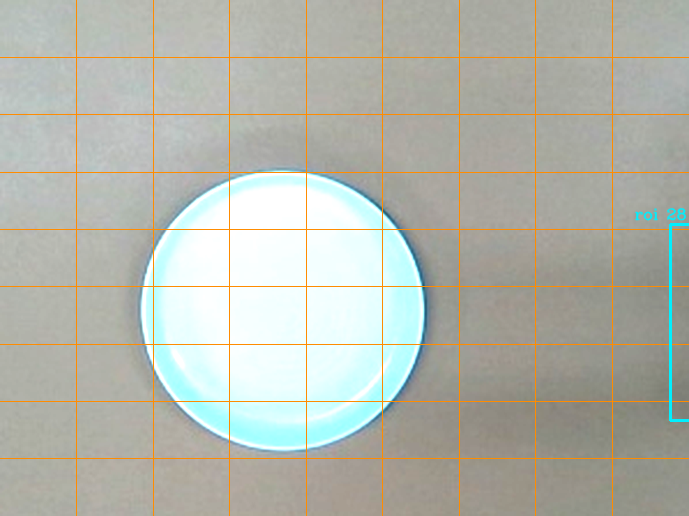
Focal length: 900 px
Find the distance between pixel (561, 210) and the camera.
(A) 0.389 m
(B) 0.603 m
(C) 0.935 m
B
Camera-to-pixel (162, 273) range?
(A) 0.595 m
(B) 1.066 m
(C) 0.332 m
A
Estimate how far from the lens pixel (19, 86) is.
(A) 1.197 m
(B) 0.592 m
B
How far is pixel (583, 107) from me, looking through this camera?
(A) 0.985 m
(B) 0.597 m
B
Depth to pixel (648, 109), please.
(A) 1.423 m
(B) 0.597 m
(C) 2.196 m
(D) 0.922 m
B
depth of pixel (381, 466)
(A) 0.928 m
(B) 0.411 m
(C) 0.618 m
C
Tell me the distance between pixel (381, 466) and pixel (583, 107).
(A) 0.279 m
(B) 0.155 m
A
